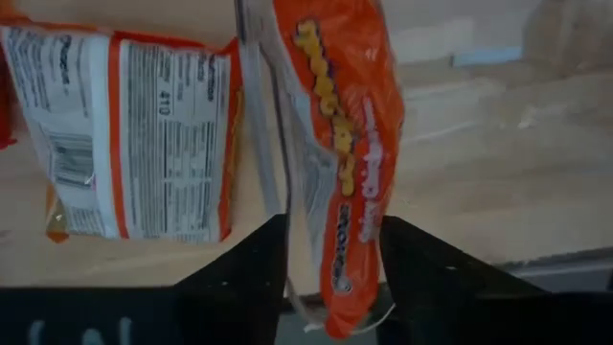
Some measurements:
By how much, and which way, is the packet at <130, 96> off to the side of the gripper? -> 103 mm to the left
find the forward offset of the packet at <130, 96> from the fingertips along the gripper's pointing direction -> about 67 mm
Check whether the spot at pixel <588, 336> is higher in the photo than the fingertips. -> no
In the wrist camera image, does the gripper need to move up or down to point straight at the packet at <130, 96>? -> up
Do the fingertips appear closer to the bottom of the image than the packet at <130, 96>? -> yes
